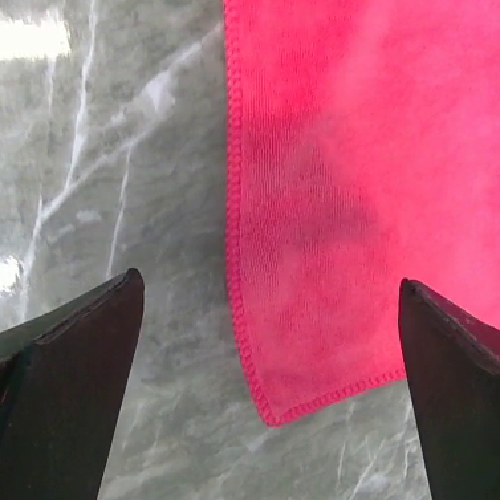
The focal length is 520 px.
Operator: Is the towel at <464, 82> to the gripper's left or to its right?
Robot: right
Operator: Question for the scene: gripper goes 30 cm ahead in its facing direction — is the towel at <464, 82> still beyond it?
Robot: nope
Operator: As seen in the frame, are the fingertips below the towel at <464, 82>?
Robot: yep
